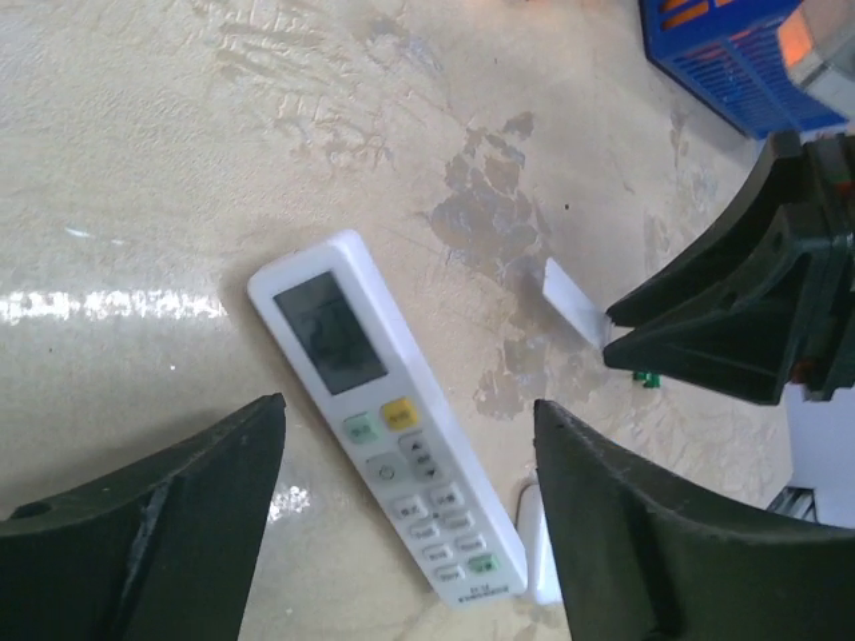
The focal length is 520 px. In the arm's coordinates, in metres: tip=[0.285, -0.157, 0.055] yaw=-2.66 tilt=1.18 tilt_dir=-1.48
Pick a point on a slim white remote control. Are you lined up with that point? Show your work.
Slim white remote control: pixel (325, 303)
Spot straight below the gripper: (354, 412)
Offset right in the image ≈ -0.018 m
Offset up in the image ≈ 0.031 m
Image right, in the arm's axes = (cos(yaw), sin(yaw)) = (cos(-2.66), sin(-2.66)) = (-0.886, -0.463)
Image up, in the arm's axes = (-sin(yaw), cos(yaw)) = (0.463, -0.886)
Move = offset right × image right + offset up × image up = -0.018 × (-0.886, -0.463) + 0.031 × (0.463, -0.886) = (0.030, -0.019) m
Target = tip + move = (0.285, -0.157) + (0.030, -0.019) = (0.315, -0.176) m
Length of the move = √(0.030² + (-0.019)²) = 0.036 m
Lined up (within 0.02 m)? 0.036 ≥ 0.02, so no
